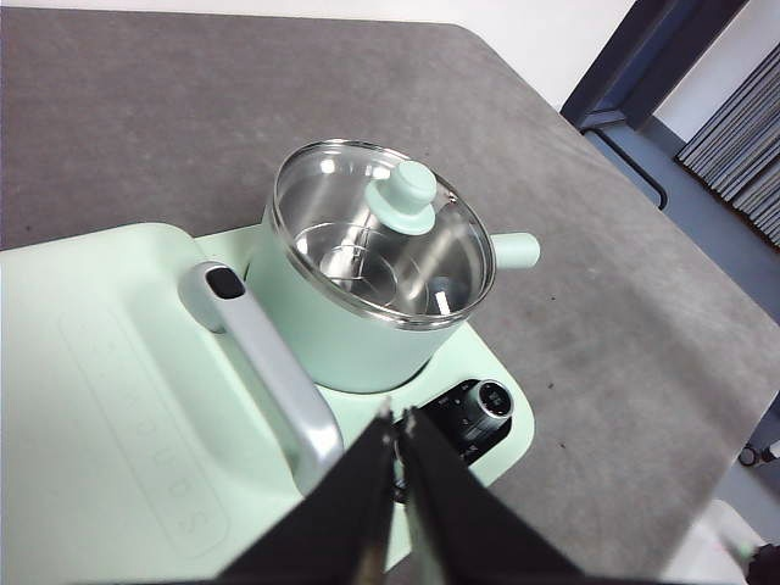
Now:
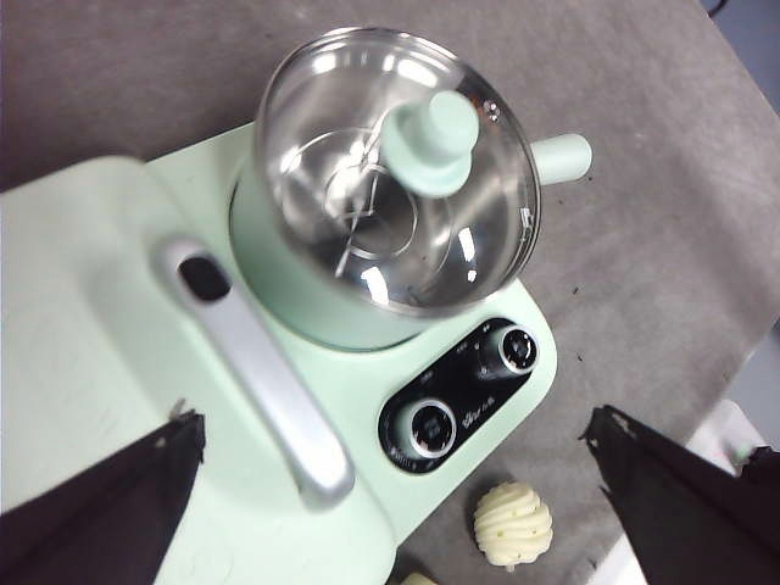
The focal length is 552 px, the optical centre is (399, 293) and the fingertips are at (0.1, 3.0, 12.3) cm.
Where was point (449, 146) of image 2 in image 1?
[415, 191]
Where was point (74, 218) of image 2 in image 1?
[123, 255]
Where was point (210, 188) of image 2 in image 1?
[228, 262]
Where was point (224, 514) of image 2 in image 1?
[225, 486]
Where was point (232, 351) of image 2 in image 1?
[241, 332]
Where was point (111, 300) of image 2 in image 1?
[146, 311]
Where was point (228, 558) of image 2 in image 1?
[226, 520]
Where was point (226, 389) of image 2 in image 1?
[235, 387]
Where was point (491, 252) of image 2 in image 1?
[457, 293]
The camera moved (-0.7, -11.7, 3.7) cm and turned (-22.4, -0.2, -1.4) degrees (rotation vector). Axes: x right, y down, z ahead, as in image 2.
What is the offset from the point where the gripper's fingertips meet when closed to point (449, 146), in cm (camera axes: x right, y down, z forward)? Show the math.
Same point in image 1: (415, 191)
Lens distortion: small
Corrected for the turn = (415, 191) rotated by (22.4, 0.2, 1.4) degrees = (426, -63)
Shift in y = -63 - 146 = -209 px
Pixels from centre = -63 - 293 = -356 px
Depth = (focal length * move down - pixels from centre * move ahead) / shift = (552 * (-11.7) - (-356) * 3.7) / (-209) = (-6458.4 - (-1317.2)) / (-209) = -5141.2 / (-209) = 24.6 cm
Right of the camera = (x - centre x) * depth / focal length = (449 - 399) * 24.6 / 552 = 2.2 cm
Down from the camera = (y - centre y) * depth / focal length = (146 - 293) * 24.6 / 552 = -6.6 cm
Offset = (right, down, depth) - fingertips = (2.2, -6.6, 24.6) - (0.1, 3.0, 12.3) = (2.1, -9.6, 12.3) cm
Between the fingers? no
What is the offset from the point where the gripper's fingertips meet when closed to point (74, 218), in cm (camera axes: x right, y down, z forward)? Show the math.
Same point in image 1: (123, 255)
Lens distortion: small
Corrected for the turn = (123, 255) rotated by (22.4, 0.2, 1.4) degrees = (98, 12)
Shift in y = 12 - 218 = -206 px
Pixels from centre = 12 - 293 = -281 px
Depth = (focal length * move down - pixels from centre * move ahead) / shift = (552 * (-11.7) - (-281) * 3.7) / (-206) = (-6458.4 - (-1039.7)) / (-206) = -5418.7 / (-206) = 26.3 cm
Right of the camera: about -15.3 cm
Down from the camera: about -3.5 cm
Offset = (right, down, depth) - fingertips = (-15.3, -3.5, 26.3) - (0.1, 3.0, 12.3) = (-15.4, -6.5, 14.0) cm
Between the fingers? no
